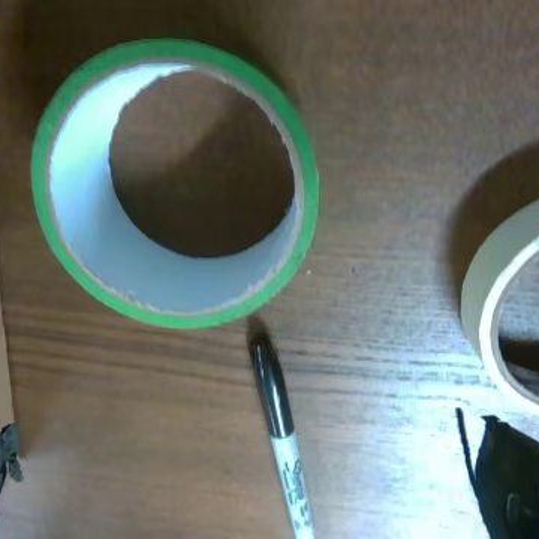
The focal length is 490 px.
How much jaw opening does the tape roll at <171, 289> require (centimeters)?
approximately 8.8 centimeters

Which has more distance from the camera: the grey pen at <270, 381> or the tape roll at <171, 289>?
the grey pen

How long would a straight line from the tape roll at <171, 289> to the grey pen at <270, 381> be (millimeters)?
approximately 70 millimeters

